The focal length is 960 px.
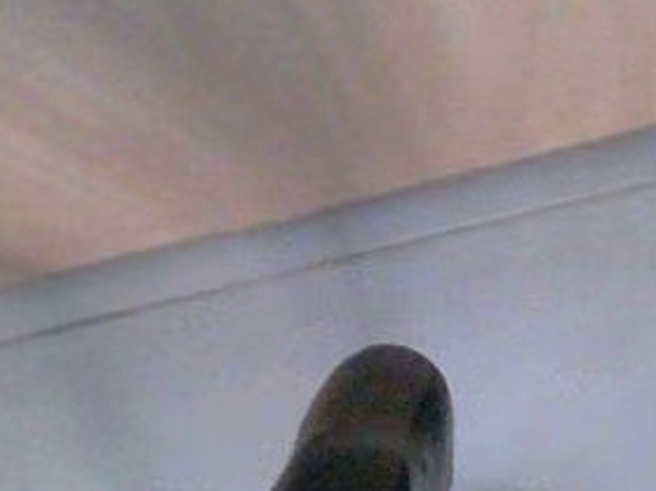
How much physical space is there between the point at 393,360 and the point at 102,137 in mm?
401

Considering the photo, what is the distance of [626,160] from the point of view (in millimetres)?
626

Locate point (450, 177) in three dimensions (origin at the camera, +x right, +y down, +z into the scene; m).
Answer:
(0.083, -0.045, 0.637)

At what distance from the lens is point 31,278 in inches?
27.77

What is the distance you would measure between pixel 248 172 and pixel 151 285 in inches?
6.38

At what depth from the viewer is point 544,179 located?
63.6cm

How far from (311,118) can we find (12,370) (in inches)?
13.14

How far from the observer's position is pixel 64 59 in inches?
15.31

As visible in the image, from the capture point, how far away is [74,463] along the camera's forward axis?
67.7cm

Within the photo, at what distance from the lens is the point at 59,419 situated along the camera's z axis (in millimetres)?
685

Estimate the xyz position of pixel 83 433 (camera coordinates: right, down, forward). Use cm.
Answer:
(-16.9, 13.2, 67.9)

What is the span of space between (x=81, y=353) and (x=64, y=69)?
0.332 meters

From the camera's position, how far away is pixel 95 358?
0.686m

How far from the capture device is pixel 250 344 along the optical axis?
2.173ft

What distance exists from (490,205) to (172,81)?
0.283m

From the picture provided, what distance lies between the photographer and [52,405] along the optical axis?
688 millimetres

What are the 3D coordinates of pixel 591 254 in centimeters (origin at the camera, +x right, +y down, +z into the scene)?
(17.6, 0.5, 62.1)

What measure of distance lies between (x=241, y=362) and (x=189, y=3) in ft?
1.134
